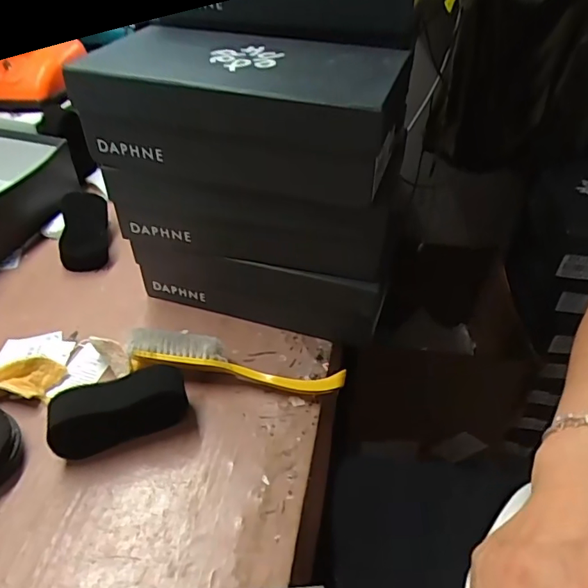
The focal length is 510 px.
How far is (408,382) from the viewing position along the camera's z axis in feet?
3.291

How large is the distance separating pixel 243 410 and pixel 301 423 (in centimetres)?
6.1

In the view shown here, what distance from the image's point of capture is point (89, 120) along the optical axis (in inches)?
19.08

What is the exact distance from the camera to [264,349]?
590 millimetres

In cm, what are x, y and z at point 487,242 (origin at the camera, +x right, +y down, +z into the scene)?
(46.8, -12.5, 124.0)

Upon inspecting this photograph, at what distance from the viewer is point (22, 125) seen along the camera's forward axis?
30.41 inches

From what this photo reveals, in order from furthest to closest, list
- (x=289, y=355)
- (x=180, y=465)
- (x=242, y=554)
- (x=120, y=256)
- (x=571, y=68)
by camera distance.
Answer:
(x=571, y=68), (x=120, y=256), (x=289, y=355), (x=180, y=465), (x=242, y=554)

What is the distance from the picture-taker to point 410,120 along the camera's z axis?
1041 millimetres

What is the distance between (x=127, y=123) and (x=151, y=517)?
35.5cm

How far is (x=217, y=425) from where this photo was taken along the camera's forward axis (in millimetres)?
514

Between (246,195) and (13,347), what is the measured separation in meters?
0.322

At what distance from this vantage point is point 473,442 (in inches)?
43.42

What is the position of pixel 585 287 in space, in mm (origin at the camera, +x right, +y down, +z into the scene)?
(503, -12, 884)

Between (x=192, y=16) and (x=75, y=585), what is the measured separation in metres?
0.558

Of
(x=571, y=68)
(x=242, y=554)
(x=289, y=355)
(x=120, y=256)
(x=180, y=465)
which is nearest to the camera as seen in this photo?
(x=242, y=554)

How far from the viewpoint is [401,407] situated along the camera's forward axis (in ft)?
3.427

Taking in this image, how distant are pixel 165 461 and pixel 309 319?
21.4 cm

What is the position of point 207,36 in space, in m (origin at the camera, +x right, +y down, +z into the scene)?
(-0.086, -0.257, 0.511)

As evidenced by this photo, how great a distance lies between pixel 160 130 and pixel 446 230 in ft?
2.788

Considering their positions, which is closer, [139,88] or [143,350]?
[139,88]

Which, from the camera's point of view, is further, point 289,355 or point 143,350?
point 289,355

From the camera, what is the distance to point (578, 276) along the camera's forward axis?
87.3cm

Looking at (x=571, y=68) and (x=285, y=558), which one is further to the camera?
(x=571, y=68)
